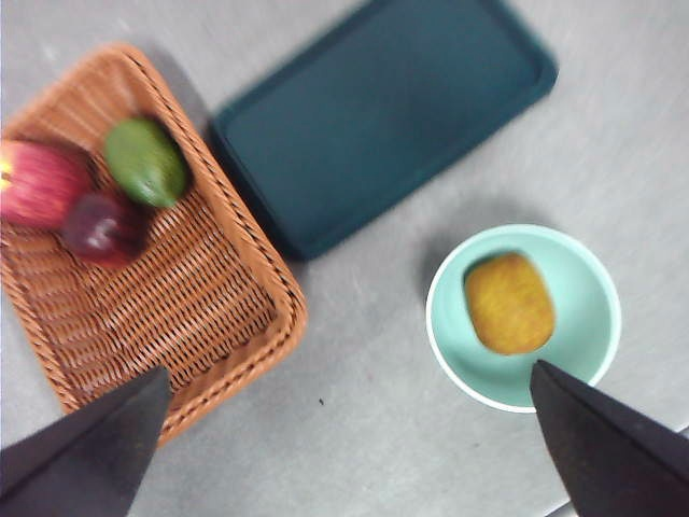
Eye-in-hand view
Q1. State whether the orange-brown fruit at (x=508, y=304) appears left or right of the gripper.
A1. Right

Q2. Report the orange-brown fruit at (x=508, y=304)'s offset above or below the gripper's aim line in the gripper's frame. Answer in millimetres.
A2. Down 74 mm

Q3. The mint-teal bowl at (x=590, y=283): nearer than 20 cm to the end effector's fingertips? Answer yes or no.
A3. No

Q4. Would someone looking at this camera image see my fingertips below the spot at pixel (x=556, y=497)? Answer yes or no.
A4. No

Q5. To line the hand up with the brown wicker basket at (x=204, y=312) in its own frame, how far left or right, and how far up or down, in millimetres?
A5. Left 126 mm; down 115 mm

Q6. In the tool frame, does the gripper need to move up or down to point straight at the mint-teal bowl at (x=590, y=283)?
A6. Down

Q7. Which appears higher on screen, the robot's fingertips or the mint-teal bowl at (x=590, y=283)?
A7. The mint-teal bowl at (x=590, y=283)

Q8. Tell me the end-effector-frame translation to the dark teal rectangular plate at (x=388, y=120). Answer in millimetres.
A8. Right 29 mm; up 37 mm; forward 320 mm

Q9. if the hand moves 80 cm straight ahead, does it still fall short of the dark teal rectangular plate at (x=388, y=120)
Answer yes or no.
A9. No

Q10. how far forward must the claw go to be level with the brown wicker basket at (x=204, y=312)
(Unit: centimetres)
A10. 26.3 cm

